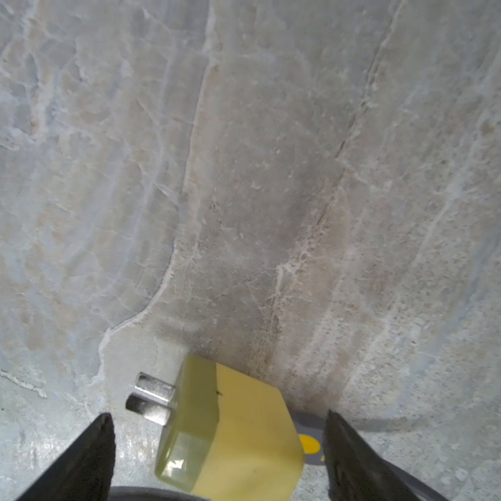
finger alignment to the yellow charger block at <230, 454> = 0.5 cm right, 0.3 cm down.
